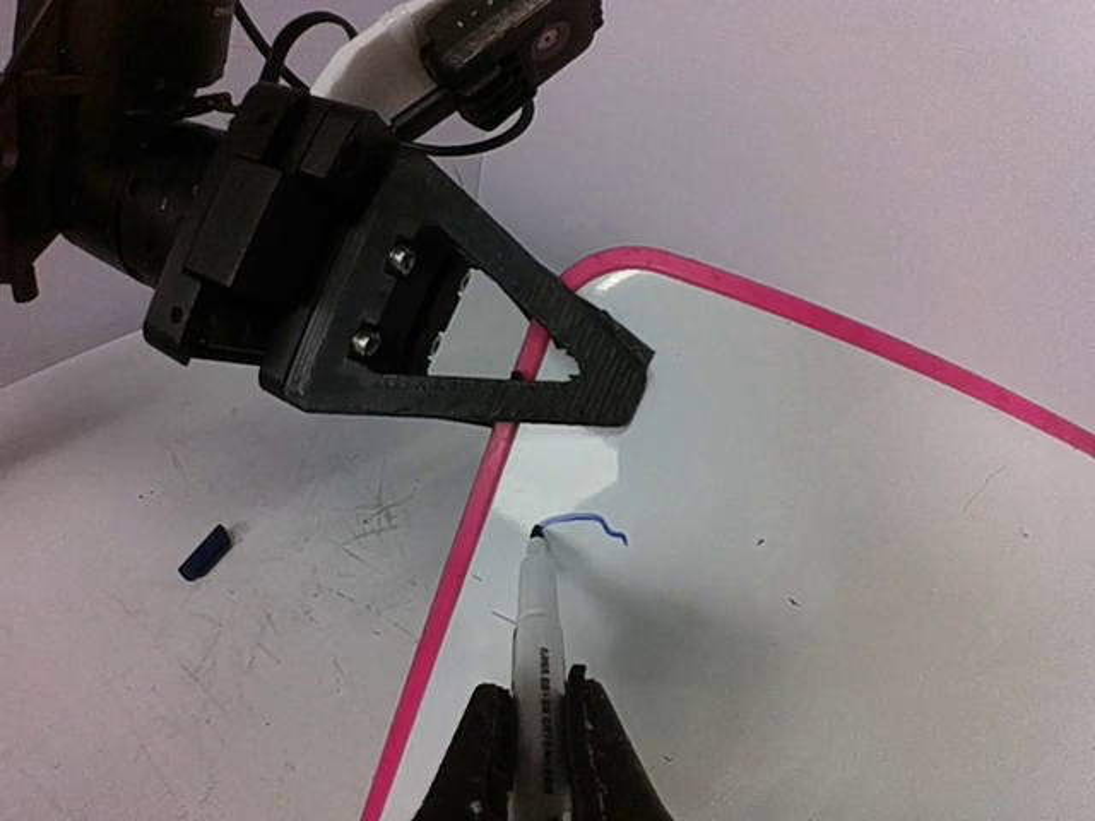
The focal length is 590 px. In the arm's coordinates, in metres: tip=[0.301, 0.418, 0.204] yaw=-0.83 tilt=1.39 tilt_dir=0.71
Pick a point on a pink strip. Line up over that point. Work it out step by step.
Pink strip: pixel (731, 286)
Spot straight below the gripper: (547, 706)
Offset right in the picture ≈ 0.039 m
Offset up in the picture ≈ 0.081 m
Picture right, in the arm's axes = (cos(yaw), sin(yaw)) = (cos(-0.83), sin(-0.83)) = (0.675, -0.738)
Picture up, in the arm's axes = (-sin(yaw), cos(yaw)) = (0.738, 0.675)
Move = offset right × picture right + offset up × picture up = 0.039 × (0.675, -0.738) + 0.081 × (0.738, 0.675) = (0.086, 0.026) m
New position = tip + move = (0.301, 0.418) + (0.086, 0.026) = (0.387, 0.444) m
Length of the move = √(0.086² + 0.026²) = 0.090 m
Lined up before the move (within 0.02 m)? 0.090 ≥ 0.02, so no
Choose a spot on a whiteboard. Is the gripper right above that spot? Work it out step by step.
Whiteboard: pixel (839, 625)
Spot straight below the gripper: (547, 706)
Offset right in the picture ≈ 0.077 m
Offset up in the picture ≈ 0.027 m
Picture right, in the arm's axes = (cos(yaw), sin(yaw)) = (cos(-0.83), sin(-0.83)) = (0.675, -0.738)
Picture up, in the arm's axes = (-sin(yaw), cos(yaw)) = (0.738, 0.675)
Move = offset right × picture right + offset up × picture up = 0.077 × (0.675, -0.738) + 0.027 × (0.738, 0.675) = (0.072, -0.039) m
New position = tip + move = (0.301, 0.418) + (0.072, -0.039) = (0.373, 0.379) m
Length of the move = √(0.072² + (-0.039)²) = 0.082 m
Lined up (within 0.02 m)? 0.082 ≥ 0.02, so no
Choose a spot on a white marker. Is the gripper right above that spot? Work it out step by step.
White marker: pixel (541, 785)
Spot straight below the gripper: (547, 706)
Offset right in the picture ≈ -0.003 m
Offset up in the picture ≈ -0.019 m
Picture right, in the arm's axes = (cos(yaw), sin(yaw)) = (cos(-0.83), sin(-0.83)) = (0.675, -0.738)
Picture up, in the arm's axes = (-sin(yaw), cos(yaw)) = (0.738, 0.675)
Move = offset right × picture right + offset up × picture up = -0.003 × (0.675, -0.738) + (-0.019) × (0.738, 0.675) = (-0.016, -0.011) m
New position = tip + move = (0.301, 0.418) + (-0.016, -0.011) = (0.285, 0.407) m
Length of the move = √((-0.016)² + (-0.011)²) = 0.019 m
Lined up (within 0.02 m)? 0.019 < 0.02, so yes
